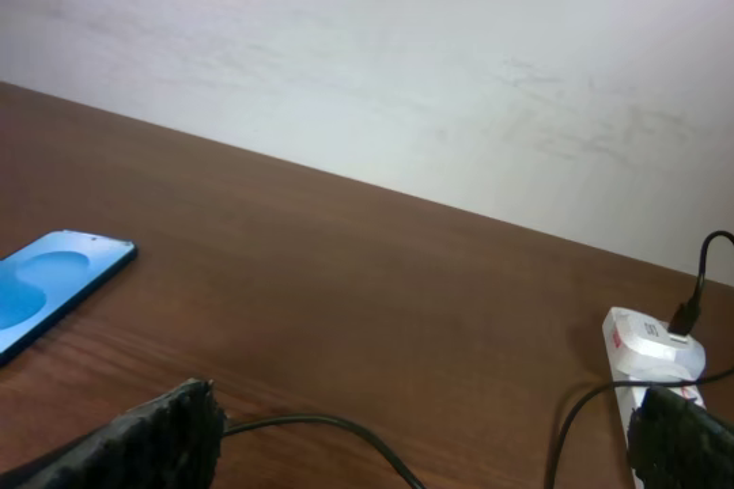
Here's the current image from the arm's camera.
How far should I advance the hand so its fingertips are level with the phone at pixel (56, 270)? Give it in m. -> 0.226
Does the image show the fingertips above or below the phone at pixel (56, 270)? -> below
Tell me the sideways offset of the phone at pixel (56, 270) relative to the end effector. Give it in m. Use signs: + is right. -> -0.292
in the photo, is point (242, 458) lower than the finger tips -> yes
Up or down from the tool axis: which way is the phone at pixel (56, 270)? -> down
